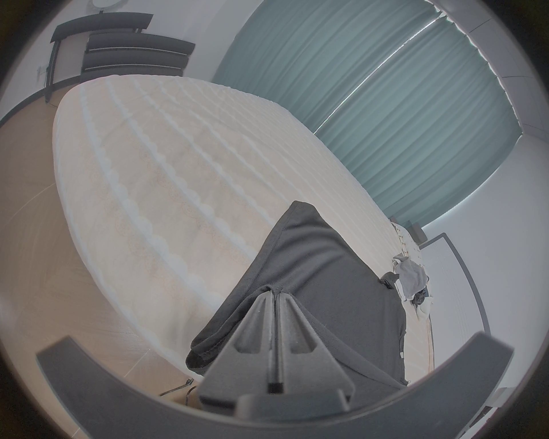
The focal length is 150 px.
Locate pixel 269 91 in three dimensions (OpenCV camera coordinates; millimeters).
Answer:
(-52, -1497, 1392)

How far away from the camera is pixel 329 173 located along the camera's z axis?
2.171ft

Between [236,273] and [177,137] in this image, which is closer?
[236,273]

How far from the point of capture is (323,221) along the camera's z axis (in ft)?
1.022

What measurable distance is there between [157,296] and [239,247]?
110mm

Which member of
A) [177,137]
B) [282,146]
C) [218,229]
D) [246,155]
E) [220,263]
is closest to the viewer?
[220,263]

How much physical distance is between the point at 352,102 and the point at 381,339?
1768 millimetres

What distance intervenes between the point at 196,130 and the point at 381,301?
621 millimetres

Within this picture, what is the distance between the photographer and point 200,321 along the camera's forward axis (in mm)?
117

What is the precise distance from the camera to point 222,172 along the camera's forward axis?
0.804 feet

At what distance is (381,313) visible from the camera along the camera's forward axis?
29.0 cm

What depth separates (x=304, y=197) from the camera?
1.212ft

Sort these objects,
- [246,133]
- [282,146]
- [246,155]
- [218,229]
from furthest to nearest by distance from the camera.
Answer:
[282,146]
[246,133]
[246,155]
[218,229]

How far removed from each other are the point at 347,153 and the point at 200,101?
150.6 centimetres

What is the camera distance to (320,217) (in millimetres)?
312

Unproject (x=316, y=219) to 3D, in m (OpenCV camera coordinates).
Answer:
(0.089, 0.000, 0.303)

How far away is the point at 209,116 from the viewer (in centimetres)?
32.4

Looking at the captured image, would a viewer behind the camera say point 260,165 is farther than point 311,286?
Yes

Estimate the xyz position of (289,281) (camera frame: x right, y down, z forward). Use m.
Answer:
(0.020, 0.082, 0.188)

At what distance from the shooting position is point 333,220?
40.1cm

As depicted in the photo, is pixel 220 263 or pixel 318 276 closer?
pixel 220 263

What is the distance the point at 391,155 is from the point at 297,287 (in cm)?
173.3

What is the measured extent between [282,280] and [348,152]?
1.651 metres
